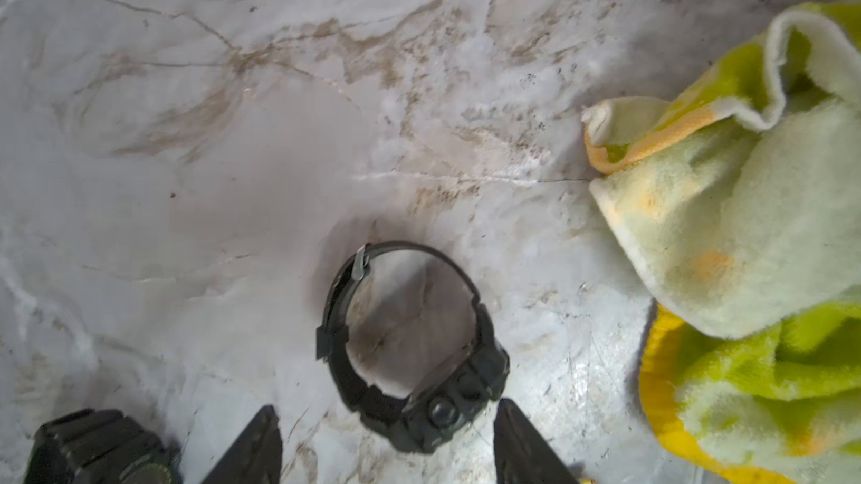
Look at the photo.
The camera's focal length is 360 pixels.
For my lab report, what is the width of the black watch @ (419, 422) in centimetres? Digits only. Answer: 7.5
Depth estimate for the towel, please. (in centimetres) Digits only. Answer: 11.9
